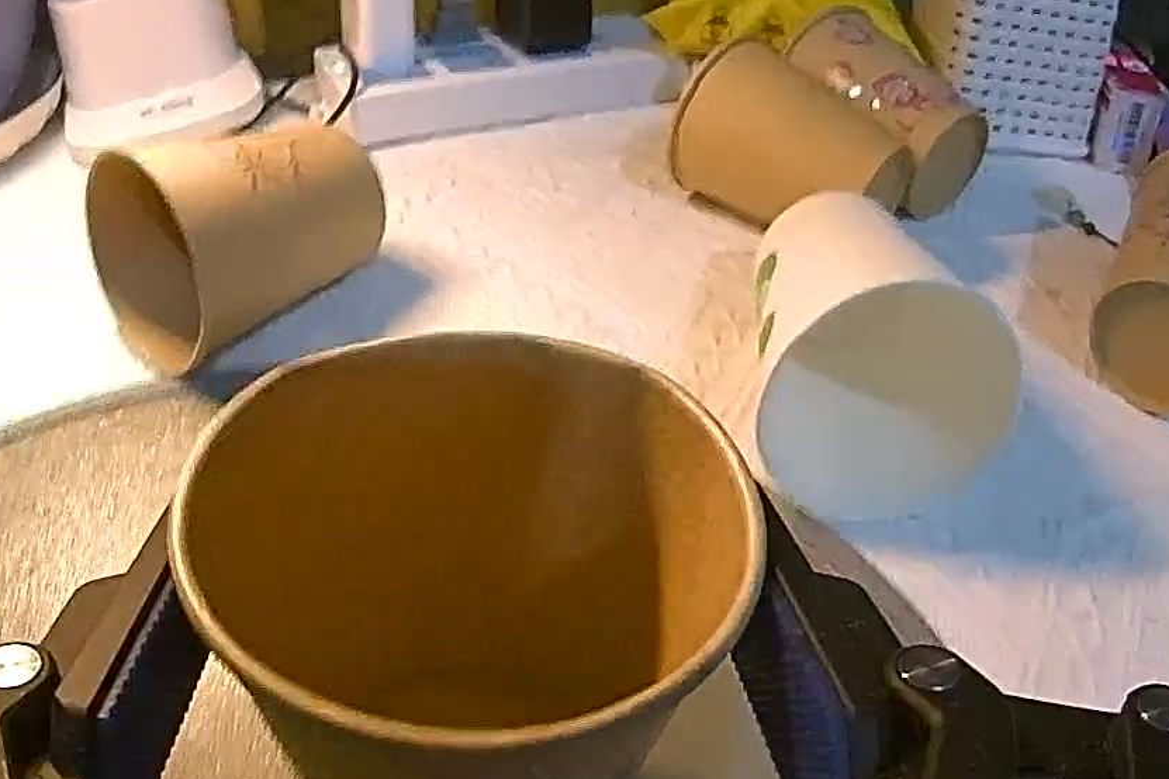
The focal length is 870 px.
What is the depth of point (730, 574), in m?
0.10
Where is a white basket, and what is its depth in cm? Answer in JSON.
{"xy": [1014, 16], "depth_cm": 35.2}
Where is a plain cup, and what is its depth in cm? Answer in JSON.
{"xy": [889, 370], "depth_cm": 20.8}
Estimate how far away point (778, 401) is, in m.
0.21
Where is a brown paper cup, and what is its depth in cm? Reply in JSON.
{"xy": [210, 238], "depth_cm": 22.8}
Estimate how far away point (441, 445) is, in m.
0.13
